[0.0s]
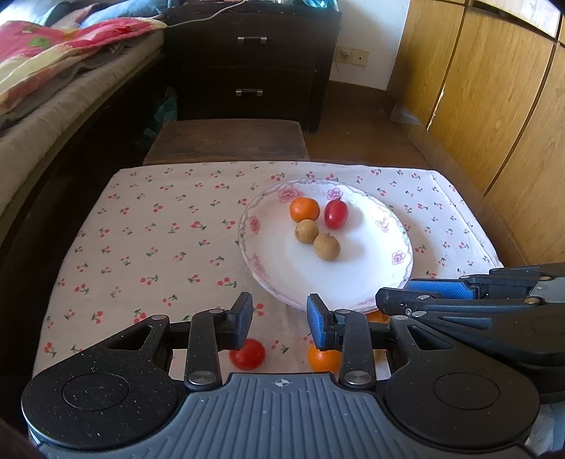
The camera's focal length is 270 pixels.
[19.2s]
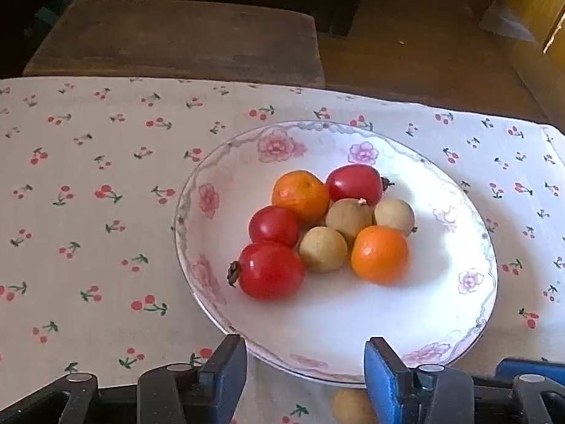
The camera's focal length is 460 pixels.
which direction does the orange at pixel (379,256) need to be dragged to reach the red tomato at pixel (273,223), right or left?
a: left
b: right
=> a
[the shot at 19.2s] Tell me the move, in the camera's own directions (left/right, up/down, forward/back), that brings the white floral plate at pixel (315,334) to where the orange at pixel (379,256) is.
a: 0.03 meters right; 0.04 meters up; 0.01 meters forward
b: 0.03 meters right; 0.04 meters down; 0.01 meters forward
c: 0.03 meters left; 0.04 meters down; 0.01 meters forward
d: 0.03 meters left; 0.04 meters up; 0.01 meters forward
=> a
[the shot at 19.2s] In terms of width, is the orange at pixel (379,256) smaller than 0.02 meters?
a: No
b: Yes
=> a
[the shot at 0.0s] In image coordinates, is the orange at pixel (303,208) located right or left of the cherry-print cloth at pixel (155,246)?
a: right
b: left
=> a
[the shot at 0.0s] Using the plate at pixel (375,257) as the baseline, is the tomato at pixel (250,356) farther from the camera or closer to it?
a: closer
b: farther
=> a
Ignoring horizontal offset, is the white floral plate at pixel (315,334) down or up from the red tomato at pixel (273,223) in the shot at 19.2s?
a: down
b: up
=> a
